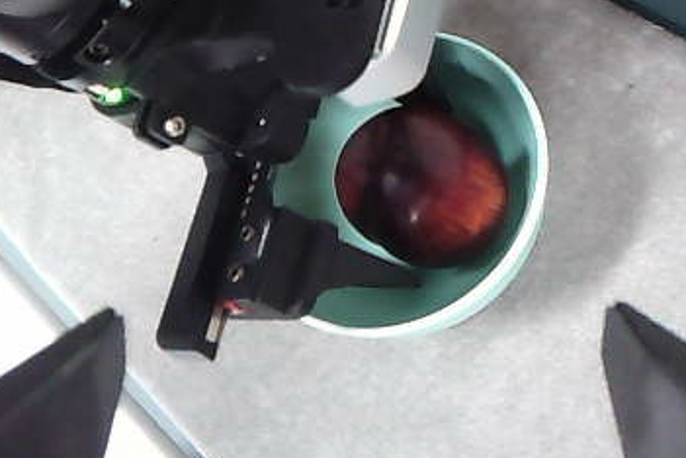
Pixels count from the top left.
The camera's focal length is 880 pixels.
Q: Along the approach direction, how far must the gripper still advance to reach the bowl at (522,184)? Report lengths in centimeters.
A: ~18.4 cm.
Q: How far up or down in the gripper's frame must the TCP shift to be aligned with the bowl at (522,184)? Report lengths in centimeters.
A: Down 6.4 cm.
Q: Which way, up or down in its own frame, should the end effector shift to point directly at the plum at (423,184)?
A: Down.
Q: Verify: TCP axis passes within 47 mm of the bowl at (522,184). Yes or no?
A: No.
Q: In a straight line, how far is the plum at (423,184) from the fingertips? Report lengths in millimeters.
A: ~184 mm.
